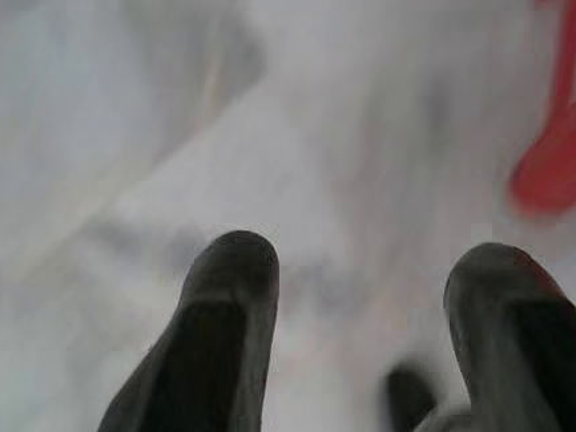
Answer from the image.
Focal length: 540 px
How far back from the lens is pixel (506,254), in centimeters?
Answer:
Somewhere near 9.3cm.
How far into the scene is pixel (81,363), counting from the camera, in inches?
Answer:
27.8in or so.
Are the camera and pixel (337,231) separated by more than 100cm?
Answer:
no
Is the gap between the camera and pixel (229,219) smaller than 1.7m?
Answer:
yes
